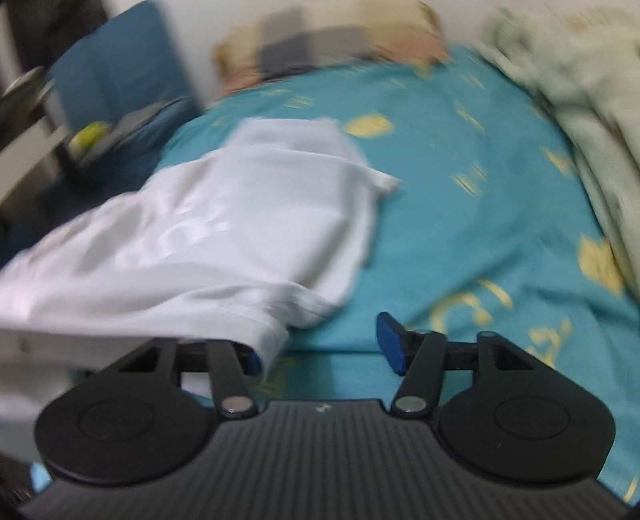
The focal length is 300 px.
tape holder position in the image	Not visible
sheet in frame	1
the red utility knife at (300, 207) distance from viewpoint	Not in the image
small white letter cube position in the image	Not in this picture
